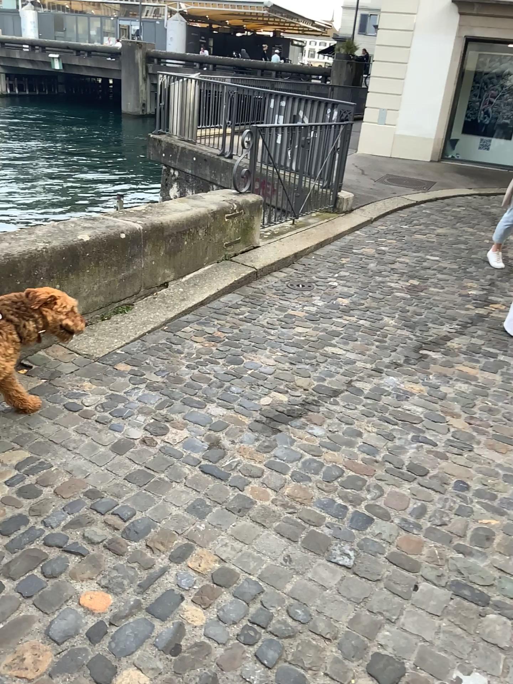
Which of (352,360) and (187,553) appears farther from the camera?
(352,360)

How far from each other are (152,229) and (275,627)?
292 centimetres

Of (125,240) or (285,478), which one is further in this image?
(125,240)

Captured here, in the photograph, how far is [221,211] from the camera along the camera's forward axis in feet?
15.8

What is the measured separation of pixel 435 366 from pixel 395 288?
1.41 metres

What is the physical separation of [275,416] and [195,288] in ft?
5.77

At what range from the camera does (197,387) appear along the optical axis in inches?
120

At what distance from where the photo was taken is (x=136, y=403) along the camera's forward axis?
2867mm

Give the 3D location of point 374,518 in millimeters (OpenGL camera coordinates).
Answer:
(453, -703, -2174)

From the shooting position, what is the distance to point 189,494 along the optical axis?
226 centimetres

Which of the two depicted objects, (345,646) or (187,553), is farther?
(187,553)

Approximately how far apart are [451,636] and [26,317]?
2027 millimetres

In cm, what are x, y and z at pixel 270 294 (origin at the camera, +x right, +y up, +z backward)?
(11, 32, -441)

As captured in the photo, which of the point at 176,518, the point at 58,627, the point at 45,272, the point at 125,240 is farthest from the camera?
the point at 125,240

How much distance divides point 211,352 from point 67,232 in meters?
1.15

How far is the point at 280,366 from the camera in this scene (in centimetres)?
331

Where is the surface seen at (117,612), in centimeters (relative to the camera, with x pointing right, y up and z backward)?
(-42, -84, -173)

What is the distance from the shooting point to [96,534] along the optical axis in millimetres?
2006

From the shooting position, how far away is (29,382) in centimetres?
298

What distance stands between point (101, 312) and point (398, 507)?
2.31m

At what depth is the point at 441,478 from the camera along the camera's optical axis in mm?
2412

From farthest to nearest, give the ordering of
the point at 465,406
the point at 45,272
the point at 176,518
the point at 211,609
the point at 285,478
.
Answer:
the point at 45,272 → the point at 465,406 → the point at 285,478 → the point at 176,518 → the point at 211,609

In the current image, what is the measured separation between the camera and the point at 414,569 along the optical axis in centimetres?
196
